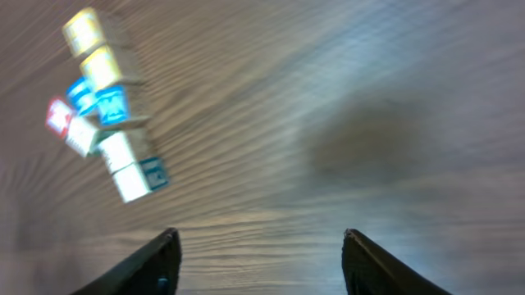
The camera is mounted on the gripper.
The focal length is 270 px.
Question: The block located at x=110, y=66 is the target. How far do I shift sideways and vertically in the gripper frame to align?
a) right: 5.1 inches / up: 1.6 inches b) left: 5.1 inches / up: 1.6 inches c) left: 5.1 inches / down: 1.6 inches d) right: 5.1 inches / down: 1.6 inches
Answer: b)

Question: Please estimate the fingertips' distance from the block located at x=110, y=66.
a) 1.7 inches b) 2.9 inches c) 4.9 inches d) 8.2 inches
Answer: d)

